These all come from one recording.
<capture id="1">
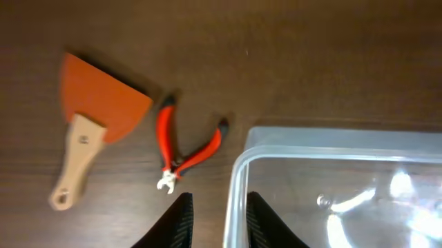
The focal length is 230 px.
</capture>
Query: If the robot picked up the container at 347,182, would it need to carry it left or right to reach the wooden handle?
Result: left
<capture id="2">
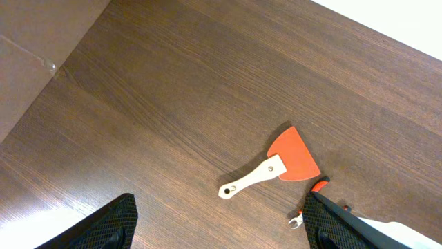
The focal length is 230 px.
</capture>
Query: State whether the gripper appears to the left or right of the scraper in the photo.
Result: left
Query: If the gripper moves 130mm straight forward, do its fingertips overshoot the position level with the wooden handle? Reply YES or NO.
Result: NO
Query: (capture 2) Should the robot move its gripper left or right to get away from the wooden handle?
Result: left
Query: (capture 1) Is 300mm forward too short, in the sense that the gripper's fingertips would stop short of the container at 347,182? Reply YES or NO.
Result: NO
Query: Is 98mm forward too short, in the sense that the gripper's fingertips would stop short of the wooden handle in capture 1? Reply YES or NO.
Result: YES
